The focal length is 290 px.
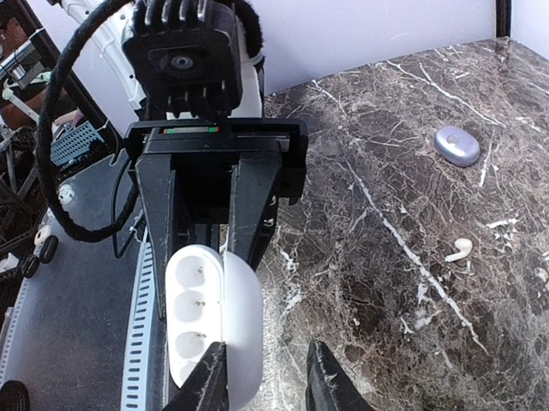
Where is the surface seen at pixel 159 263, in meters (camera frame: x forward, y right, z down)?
(0.120, -0.046, 0.025)

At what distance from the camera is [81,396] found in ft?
0.875

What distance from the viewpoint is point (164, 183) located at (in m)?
0.129

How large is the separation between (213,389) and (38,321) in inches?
20.34

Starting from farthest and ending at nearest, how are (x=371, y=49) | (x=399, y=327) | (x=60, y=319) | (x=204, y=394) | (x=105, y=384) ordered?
(x=371, y=49) → (x=60, y=319) → (x=105, y=384) → (x=399, y=327) → (x=204, y=394)

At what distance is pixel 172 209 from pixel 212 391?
81mm

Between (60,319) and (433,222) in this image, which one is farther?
(60,319)

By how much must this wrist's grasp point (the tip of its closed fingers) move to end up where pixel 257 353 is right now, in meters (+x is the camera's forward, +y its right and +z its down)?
(0.002, -0.003, 0.000)

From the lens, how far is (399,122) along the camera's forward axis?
0.386 m

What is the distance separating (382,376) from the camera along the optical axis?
203 mm

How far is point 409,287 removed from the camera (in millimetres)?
243

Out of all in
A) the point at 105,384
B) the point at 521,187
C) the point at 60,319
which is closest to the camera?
the point at 521,187

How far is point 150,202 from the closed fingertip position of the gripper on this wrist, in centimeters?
8.3

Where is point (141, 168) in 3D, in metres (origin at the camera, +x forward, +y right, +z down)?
(0.132, -0.060, -0.018)

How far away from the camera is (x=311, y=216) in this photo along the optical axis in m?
0.337

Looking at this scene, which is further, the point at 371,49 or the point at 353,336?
the point at 371,49

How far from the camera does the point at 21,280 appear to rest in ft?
1.560

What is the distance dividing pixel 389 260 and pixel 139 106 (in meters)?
0.349

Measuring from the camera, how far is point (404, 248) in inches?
10.61

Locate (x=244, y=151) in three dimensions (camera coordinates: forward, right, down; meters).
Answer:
(0.136, -0.010, -0.026)

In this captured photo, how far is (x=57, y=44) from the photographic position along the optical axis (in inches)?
17.95

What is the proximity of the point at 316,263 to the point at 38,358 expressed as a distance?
17.89 inches

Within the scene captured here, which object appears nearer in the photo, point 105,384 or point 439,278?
point 439,278

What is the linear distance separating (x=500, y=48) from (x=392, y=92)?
32.7 centimetres

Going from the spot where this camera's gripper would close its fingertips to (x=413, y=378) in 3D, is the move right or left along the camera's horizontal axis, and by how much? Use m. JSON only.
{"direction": "right", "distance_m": 0.119}

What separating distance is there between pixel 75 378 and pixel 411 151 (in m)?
0.535

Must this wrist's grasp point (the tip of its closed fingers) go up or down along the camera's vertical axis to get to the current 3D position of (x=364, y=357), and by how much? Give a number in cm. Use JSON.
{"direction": "down", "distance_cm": 7.7}
